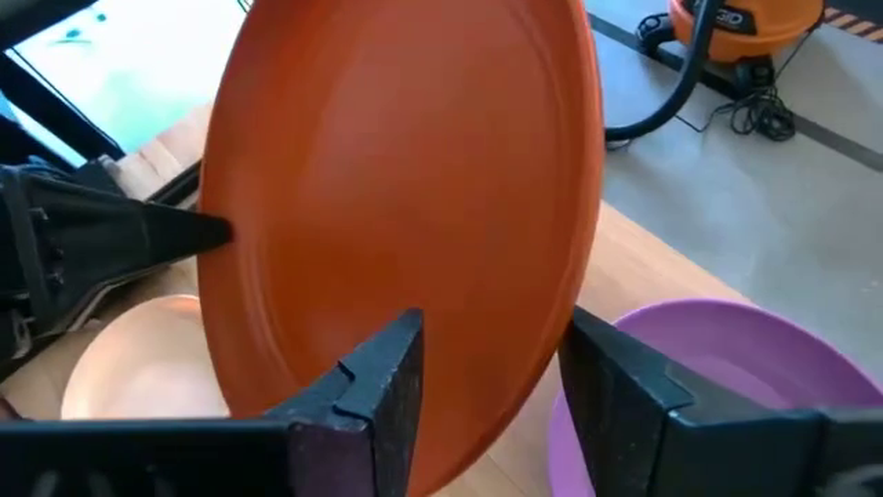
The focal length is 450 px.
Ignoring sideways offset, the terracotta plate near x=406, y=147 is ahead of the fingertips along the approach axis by 7.3 centimetres.
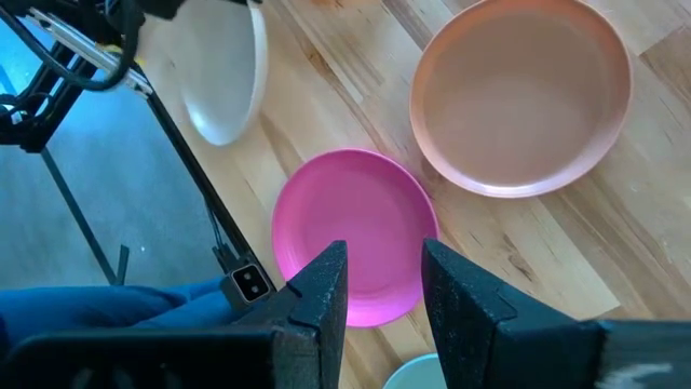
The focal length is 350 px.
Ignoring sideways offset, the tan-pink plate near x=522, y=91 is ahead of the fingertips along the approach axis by 25.0 centimetres.
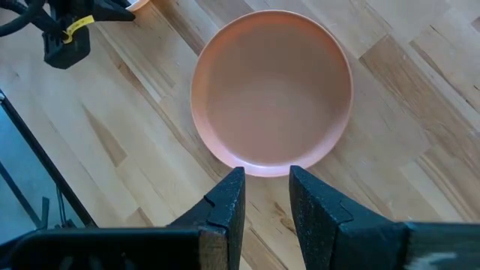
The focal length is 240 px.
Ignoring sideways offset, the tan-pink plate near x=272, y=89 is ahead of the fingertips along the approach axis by 19.6 centimetres.
